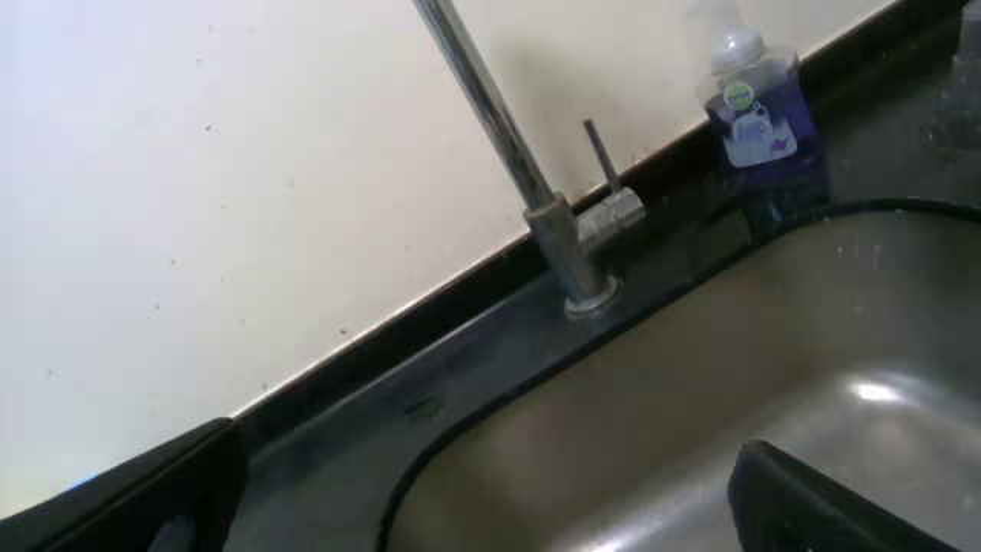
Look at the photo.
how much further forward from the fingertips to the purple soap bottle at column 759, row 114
Close to 36.7 cm.
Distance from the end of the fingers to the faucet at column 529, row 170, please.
approx 31.2 cm
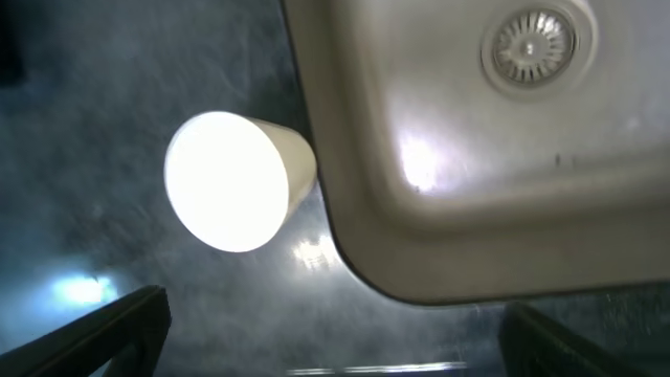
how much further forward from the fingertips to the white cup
Close to 9.3 cm.
